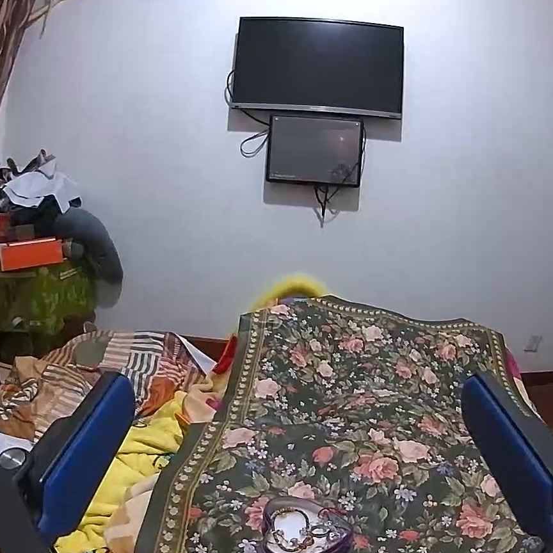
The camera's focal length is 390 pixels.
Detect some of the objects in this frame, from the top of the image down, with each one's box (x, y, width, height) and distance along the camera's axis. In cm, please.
1. black flat-screen television: [232, 17, 172, 101]; 154.0 cm
2. small black monitor: [266, 115, 99, 72]; 159.4 cm
3. white cloth: [4, 159, 76, 53]; 137.0 cm

